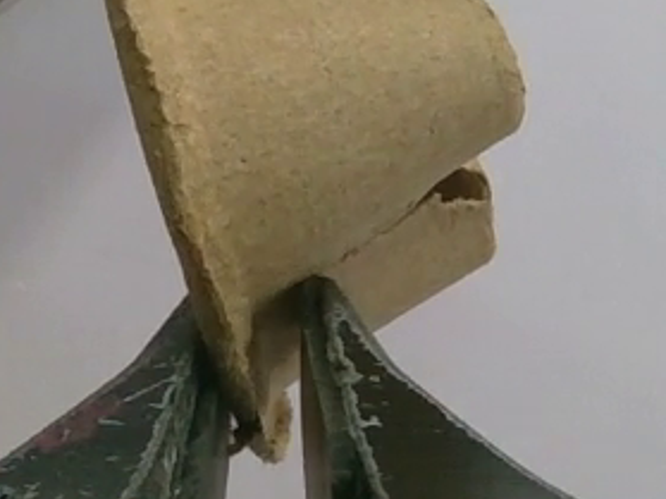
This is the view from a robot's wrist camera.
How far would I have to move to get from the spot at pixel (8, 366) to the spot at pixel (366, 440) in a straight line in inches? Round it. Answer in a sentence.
It's about 28 inches.
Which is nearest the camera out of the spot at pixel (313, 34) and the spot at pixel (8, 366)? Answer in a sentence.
The closer one is the spot at pixel (313, 34).
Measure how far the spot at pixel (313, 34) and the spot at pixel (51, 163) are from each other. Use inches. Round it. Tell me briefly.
~29 inches
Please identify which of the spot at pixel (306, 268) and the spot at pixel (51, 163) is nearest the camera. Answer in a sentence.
The spot at pixel (306, 268) sits closer.
